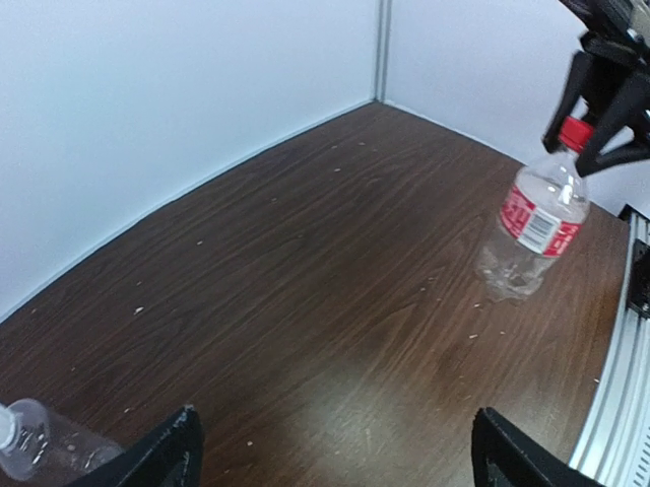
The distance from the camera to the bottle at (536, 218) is 8.0 in.
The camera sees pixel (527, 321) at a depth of 15.6 in.
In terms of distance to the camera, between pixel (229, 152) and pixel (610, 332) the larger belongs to pixel (229, 152).
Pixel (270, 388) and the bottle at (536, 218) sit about 11.8 in from each other.
